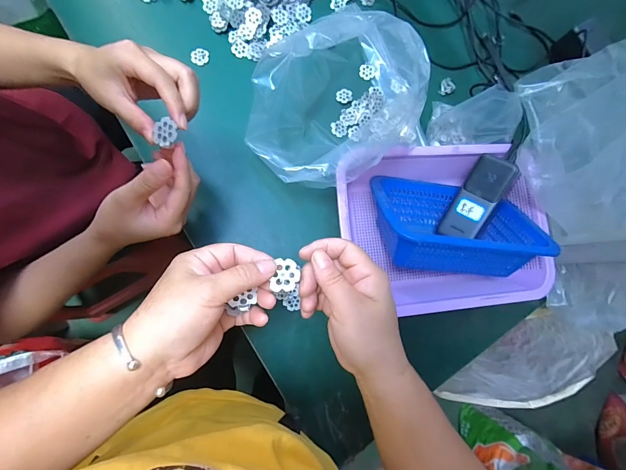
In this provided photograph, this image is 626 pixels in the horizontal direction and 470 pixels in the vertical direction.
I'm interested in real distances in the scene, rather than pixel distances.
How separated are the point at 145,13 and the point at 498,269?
2.080 feet

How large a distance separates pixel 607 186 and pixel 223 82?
0.551 m

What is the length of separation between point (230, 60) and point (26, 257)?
1.232ft

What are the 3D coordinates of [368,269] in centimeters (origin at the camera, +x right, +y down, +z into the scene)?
(4.5, 2.8, 26.4)

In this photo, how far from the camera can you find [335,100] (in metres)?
0.522

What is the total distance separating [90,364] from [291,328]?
0.291m

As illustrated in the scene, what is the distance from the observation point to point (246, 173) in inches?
19.08

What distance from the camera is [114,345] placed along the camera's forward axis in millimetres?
206

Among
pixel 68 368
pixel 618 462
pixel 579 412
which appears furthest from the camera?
pixel 579 412

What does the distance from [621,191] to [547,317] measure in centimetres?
43.0

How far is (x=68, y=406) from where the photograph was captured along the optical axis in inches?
7.54

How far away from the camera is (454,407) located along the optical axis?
45.92 inches

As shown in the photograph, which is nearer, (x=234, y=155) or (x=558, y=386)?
(x=234, y=155)

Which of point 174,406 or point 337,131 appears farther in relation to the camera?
point 337,131

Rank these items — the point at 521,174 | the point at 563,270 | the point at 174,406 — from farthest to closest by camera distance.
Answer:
1. the point at 563,270
2. the point at 521,174
3. the point at 174,406

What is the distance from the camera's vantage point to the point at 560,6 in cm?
60.6

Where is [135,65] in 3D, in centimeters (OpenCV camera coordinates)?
(-14.5, -13.8, 26.7)

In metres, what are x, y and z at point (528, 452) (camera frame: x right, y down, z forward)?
(0.640, 0.644, 0.971)

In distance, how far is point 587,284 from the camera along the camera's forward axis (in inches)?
18.75

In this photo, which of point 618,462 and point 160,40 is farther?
point 618,462

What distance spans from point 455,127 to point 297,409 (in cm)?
48.5

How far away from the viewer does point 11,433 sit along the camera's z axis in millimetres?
182

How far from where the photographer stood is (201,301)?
0.216 m
